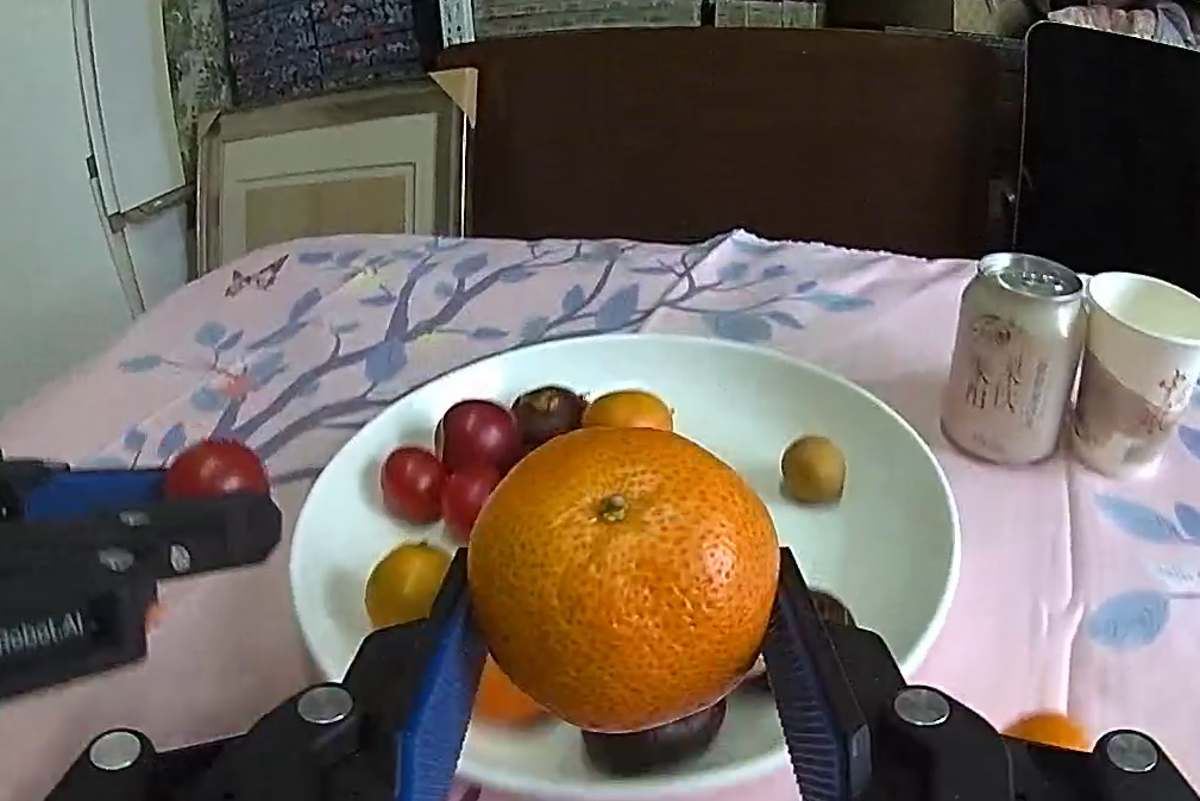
If the image were rotated 180 degrees, which side would the paper cup be on, right or left?
Left.
Cutting away the image from the top down, is the paper cup gone before the big orange at (x=624, y=561)?
Yes.
Sweeping your gaze down the frame from its upper edge, which would you notice first, the paper cup or the big orange at (x=624, y=561)?
The paper cup.
In standard image coordinates, is the x value of the paper cup greater than half the image width?
Yes.
Applying a synthetic depth-of-field filter focused right near the lens, which would lose less detail, the big orange at (x=624, y=561) or the paper cup?
The big orange.
